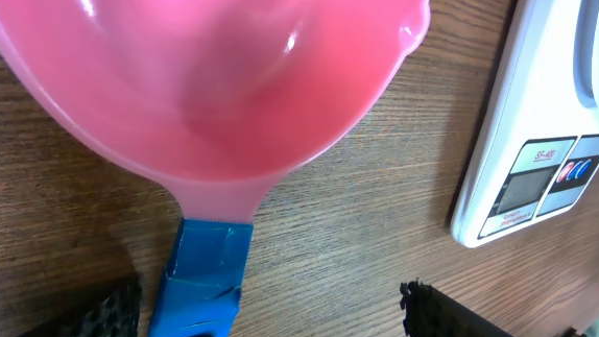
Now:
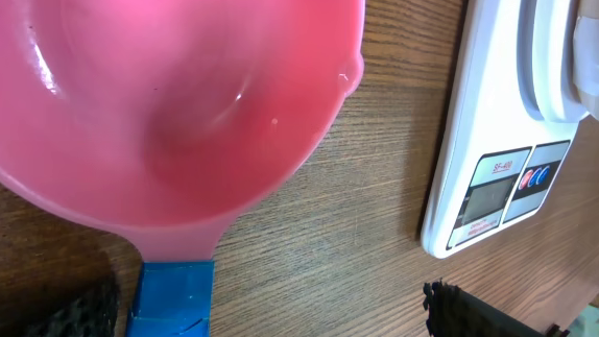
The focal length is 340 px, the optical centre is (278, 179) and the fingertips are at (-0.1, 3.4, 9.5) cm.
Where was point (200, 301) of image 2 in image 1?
[234, 267]
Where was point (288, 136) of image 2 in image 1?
[338, 96]
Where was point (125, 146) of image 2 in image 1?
[165, 97]
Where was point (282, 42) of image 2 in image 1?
out of view
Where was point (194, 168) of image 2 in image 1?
[236, 126]
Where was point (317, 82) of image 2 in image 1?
[375, 36]
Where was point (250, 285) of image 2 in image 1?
[277, 259]
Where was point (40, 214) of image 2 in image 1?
[74, 165]
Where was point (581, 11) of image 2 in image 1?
out of view
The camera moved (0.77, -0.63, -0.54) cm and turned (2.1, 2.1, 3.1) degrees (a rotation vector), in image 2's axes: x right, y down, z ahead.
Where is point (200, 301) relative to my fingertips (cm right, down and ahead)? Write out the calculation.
In image 1: (234, 267)
Lens distortion: small
Corrected for the turn = (234, 267) rotated by (-2.1, -2.1, -3.1) degrees = (226, 284)
Shift in x = 226 − 200 = 26 px
Pixels from centre = 226 − 278 = -52 px
Depth = (focal length × move right − pixels from centre × move ahead) / shift = (340 × 0.77 − (-52) × (-0.54)) / 26 = (261.8 − 28.08) / 26 = 233.72 / 26 = 9.0 cm
Right of the camera = (x − centre x) × depth / focal length = (200 − 278) × 9.0 / 340 = -2.1 cm
Down from the camera = (y − centre y) × depth / focal length = (301 − 179) × 9.0 / 340 = 3.2 cm
From the fingertips = (right, down, depth) − fingertips = (-2.1, 3.2, 9.0) − (-0.1, 3.4, 9.5) = (-2.0, -0.2, -0.5) cm
Between the fingers? yes
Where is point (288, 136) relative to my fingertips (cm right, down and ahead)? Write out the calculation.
In image 1: (338, 96)
Lens distortion: small
Corrected for the turn = (338, 96) rotated by (-2.1, -2.1, -3.1) degrees = (321, 107)
Shift in x = 321 − 288 = 33 px
Pixels from centre = 321 − 278 = 43 px
Depth = (focal length × move right − pixels from centre × move ahead) / shift = (340 × 0.77 − 43 × (-0.54)) / 33 = (261.8 − (-23.22)) / 33 = 285.02 / 33 = 8.6 cm
Right of the camera = (x − centre x) × depth / focal length = (288 − 278) × 8.6 / 340 = 0.3 cm
Down from the camera = (y − centre y) × depth / focal length = (136 − 179) × 8.6 / 340 = -1.1 cm
From the fingertips = (right, down, depth) − fingertips = (0.3, -1.1, 8.6) − (-0.1, 3.4, 9.5) = (0.4, -4.5, -0.9) cm
Between the fingers? no
